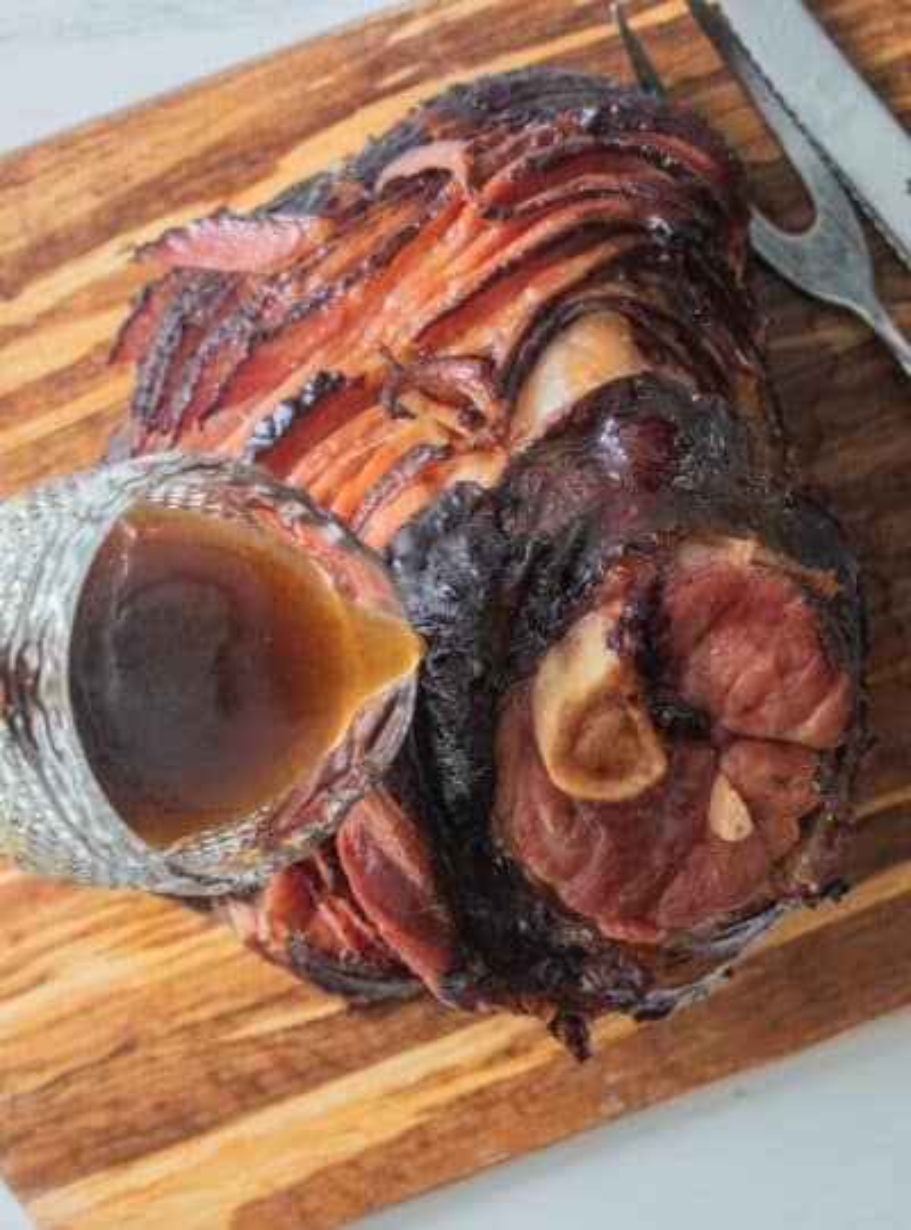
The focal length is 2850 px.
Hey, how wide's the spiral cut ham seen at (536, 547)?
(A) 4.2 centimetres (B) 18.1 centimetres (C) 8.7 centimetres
(B)

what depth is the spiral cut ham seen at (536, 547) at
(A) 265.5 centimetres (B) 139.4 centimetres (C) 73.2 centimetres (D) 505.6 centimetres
(C)

